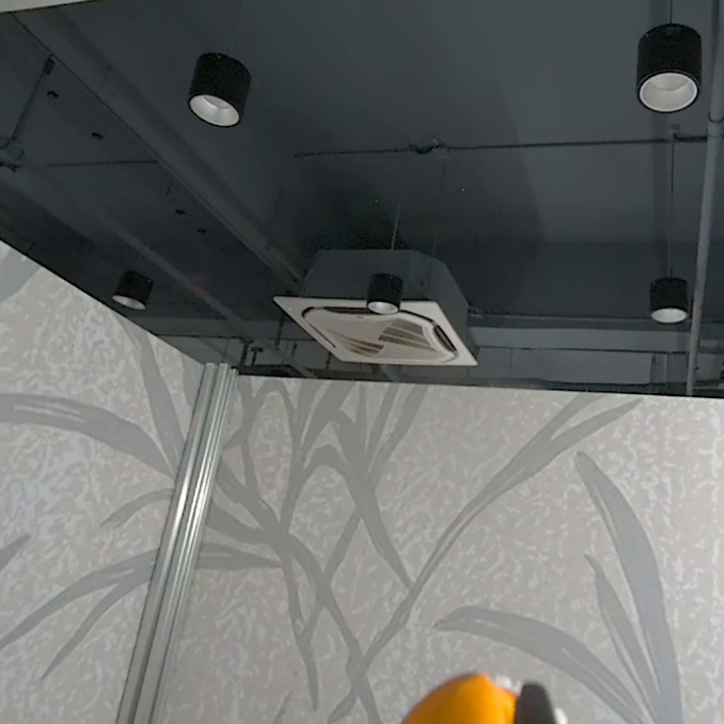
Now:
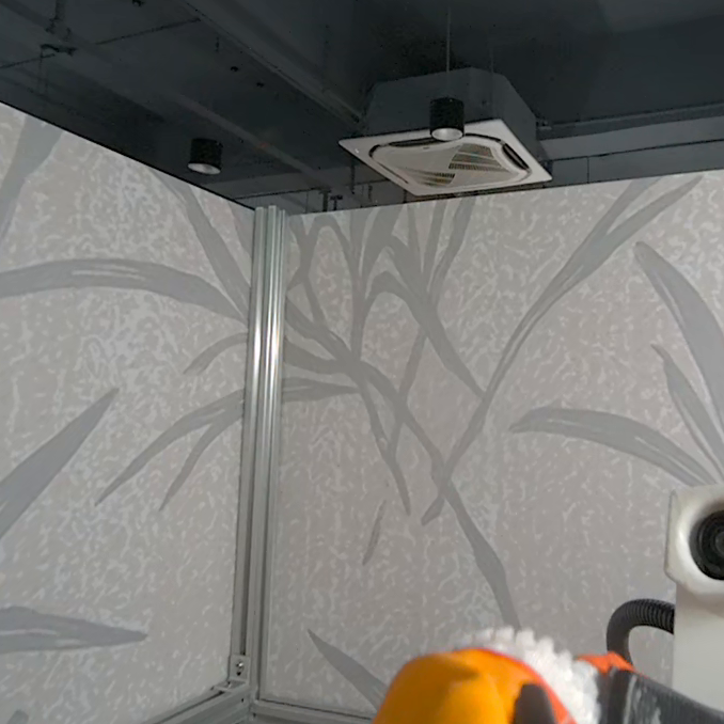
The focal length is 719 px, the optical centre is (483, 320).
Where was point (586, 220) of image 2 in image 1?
[532, 424]
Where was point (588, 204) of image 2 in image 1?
[535, 409]
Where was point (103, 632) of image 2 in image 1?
out of view
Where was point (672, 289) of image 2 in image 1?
[607, 502]
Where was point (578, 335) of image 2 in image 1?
[513, 536]
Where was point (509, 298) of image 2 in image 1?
[450, 489]
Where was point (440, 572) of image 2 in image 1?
out of view
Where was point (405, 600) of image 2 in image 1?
out of view
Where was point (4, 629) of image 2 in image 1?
out of view
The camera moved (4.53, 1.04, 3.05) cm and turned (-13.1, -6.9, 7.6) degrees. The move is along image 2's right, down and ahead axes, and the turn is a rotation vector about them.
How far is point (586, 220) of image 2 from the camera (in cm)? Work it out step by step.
In image 1: (532, 424)
Lens distortion: small
Without the rotation = (532, 424) rotated by (13.1, 6.9, -7.6) degrees = (622, 246)
Disparity in x = 622 - 586 = 36 px
Pixels from centre = 622 - 483 = 139 px
Depth = (focal length × move right - pixels from centre × move ahead) / disparity = (719 × 4.53 - 139 × 3.05) / 36 = (3257.07 - 423.95) / 36 = 2833.12 / 36 = 78.7 cm
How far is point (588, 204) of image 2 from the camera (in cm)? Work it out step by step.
In image 1: (535, 409)
Lens distortion: small, but non-square pixels can throw off triangulation
Estimated depth ≈ 80.5 cm
